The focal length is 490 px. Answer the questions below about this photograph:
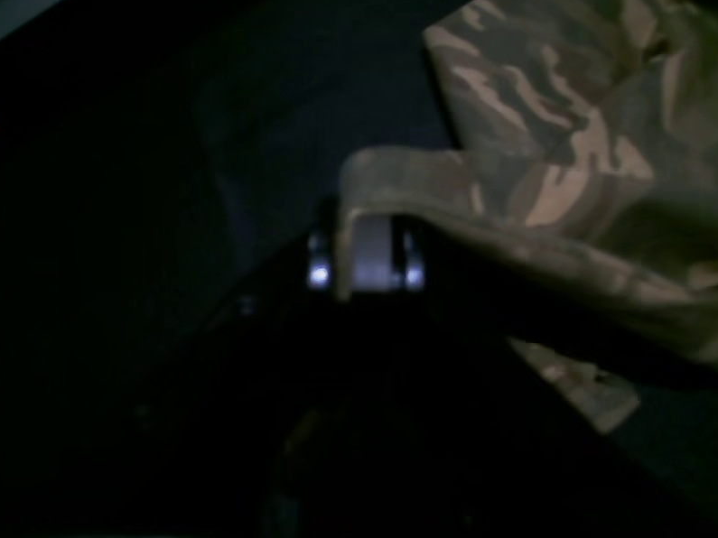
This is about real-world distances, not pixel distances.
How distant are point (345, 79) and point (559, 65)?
0.446ft

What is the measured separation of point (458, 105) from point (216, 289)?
18.2cm

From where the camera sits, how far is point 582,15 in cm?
26.7

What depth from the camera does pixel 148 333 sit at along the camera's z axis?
1.038 ft

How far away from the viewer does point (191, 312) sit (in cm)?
30.9

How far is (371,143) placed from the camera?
303 millimetres

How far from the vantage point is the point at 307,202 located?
30.6 centimetres

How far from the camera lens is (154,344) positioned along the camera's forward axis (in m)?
0.311

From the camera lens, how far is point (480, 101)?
10.54 inches

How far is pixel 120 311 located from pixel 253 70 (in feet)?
0.650

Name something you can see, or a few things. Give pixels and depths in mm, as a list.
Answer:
- t-shirt (677, 120): 237 mm

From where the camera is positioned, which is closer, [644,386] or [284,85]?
[644,386]

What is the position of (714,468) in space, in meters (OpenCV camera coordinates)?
(0.141, 0.079, 0.192)

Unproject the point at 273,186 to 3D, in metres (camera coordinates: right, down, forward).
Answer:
(-0.056, -0.054, 0.320)

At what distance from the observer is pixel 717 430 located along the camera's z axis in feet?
0.634

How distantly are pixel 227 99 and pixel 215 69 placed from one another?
0.037m
